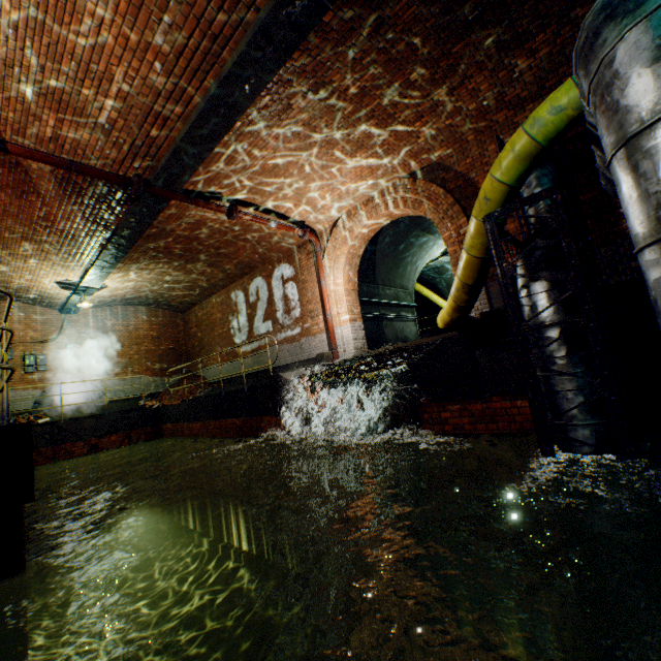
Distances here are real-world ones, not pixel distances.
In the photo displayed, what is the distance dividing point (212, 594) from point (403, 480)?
6156mm

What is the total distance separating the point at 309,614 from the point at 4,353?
699cm

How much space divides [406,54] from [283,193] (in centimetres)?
412

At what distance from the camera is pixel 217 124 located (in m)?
5.39

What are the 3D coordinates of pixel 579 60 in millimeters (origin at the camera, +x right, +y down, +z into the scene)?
(1448, -1568, 1919)

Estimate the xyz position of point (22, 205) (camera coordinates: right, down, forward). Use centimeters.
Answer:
(-673, -274, 721)

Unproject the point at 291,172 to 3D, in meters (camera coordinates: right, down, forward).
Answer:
(-0.90, -3.67, 7.70)

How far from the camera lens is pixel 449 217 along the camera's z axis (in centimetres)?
733

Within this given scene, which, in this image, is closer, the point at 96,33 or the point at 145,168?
the point at 96,33

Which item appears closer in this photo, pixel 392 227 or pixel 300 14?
pixel 300 14

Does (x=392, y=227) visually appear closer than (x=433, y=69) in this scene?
No

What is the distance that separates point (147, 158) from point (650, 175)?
714 cm

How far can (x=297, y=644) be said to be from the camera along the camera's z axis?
20.1ft

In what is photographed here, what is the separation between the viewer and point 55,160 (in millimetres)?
5457

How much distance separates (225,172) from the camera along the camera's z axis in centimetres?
706

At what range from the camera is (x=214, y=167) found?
265 inches

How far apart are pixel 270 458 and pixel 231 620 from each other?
11.1ft

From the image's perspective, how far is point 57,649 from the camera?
7121mm

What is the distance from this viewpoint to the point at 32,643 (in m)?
7.22

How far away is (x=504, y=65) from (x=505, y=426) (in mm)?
6004

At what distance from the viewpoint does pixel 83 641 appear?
748 cm

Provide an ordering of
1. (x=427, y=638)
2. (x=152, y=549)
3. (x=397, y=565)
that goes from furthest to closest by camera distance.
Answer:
(x=152, y=549) > (x=397, y=565) > (x=427, y=638)

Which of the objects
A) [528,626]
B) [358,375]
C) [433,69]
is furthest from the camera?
[358,375]
